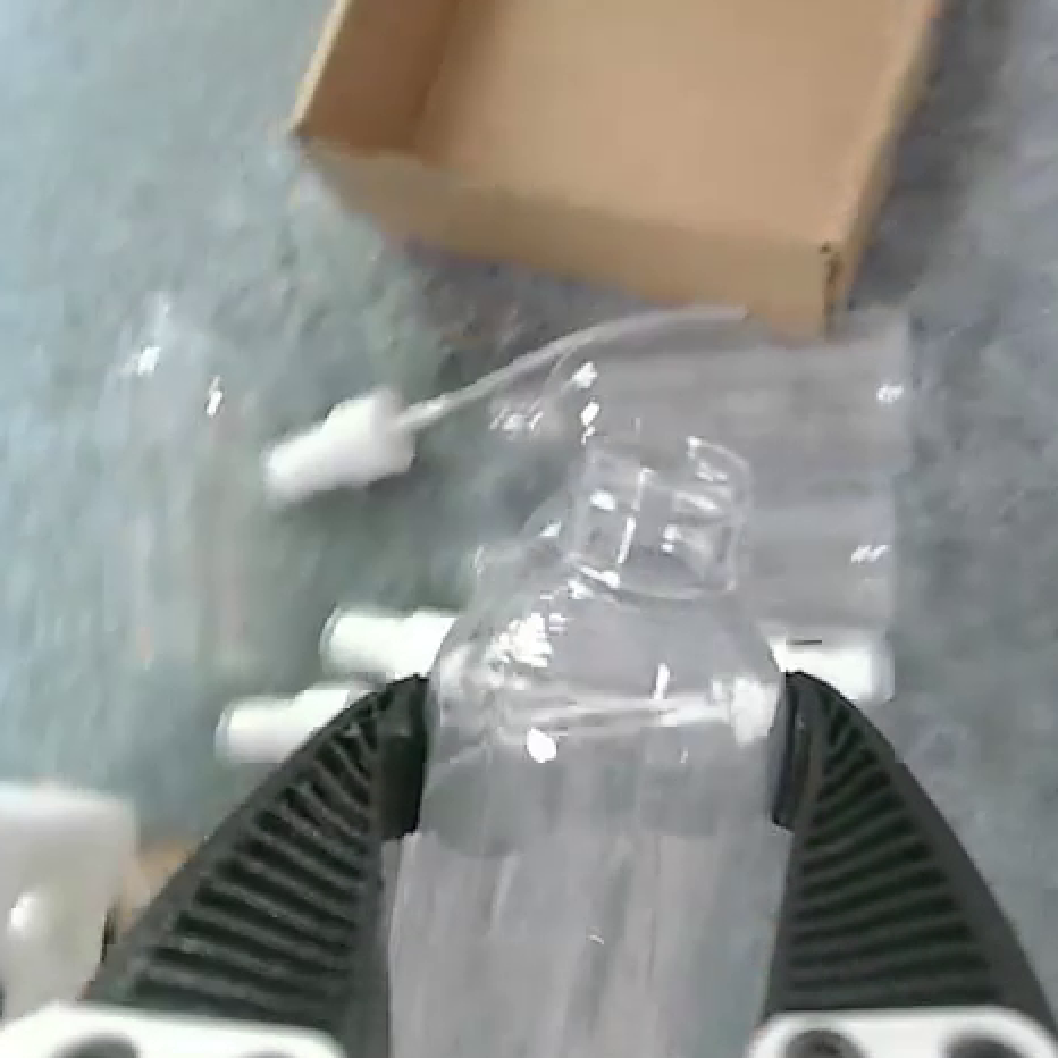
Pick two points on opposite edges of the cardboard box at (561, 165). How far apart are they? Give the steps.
Physical size ≈ 15.7 cm
Opposite edges: (316, 165), (888, 165)
Apparent size = 888 − 316 = 572 px
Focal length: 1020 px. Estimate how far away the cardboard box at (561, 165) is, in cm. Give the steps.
Distance = focal length × physical size / apparent size = 1020 × 15.7 / 572 = 28.0 cm
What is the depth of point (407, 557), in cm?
31.0
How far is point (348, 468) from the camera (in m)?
0.31
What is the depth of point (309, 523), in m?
0.32
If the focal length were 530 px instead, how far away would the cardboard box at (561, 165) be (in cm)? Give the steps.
Distance = focal length × physical size / apparent size = 530 × 15.7 / 572 = 14.5 cm
